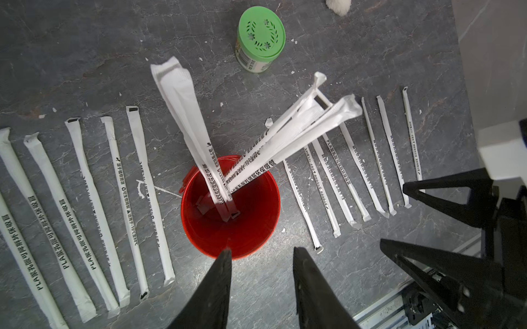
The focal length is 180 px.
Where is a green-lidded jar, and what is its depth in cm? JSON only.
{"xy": [260, 42], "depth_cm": 25.5}
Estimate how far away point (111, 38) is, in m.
0.246
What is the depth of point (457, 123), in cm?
45.1
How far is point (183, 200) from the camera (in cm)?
16.1
